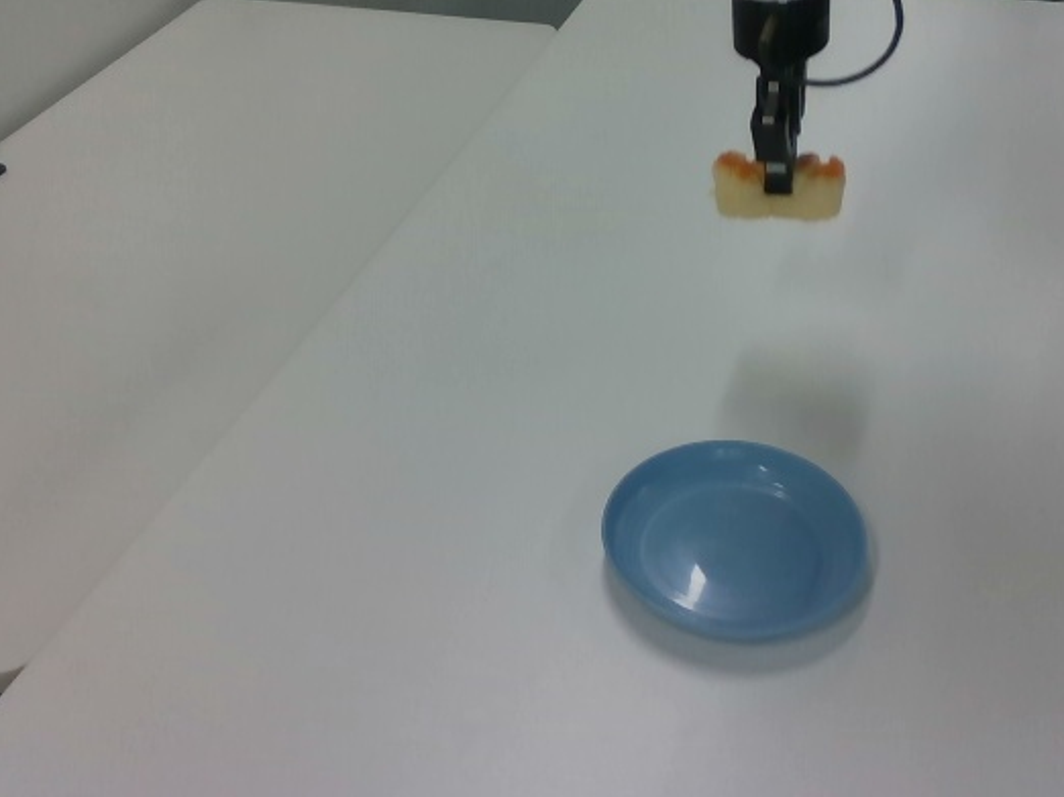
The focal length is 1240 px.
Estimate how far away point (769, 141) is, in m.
0.984
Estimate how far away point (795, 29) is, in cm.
94.4
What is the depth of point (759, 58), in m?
0.964
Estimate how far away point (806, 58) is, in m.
0.961
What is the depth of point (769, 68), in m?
0.965
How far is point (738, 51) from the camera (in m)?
0.979
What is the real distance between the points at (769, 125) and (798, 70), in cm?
7.4
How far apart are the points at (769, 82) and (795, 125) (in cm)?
5.1
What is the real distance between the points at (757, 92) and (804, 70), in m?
0.044
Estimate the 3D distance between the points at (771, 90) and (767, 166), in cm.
8.5
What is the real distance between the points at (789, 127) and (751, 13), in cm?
10.8
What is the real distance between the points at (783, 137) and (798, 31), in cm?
8.2
